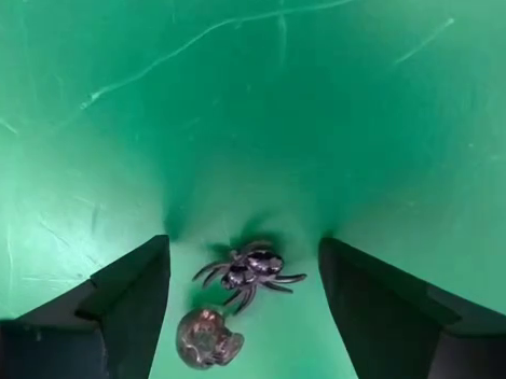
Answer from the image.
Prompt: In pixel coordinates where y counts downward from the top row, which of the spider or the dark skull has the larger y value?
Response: the dark skull

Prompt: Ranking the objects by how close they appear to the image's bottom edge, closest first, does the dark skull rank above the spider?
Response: yes

